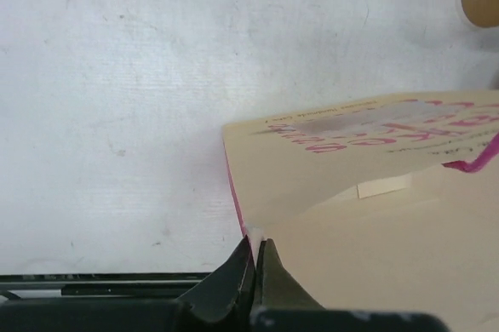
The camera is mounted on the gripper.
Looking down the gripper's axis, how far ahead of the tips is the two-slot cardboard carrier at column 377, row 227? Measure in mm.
Approx. 115 mm.
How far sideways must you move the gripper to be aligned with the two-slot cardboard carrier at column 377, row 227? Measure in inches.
4.3 in right.
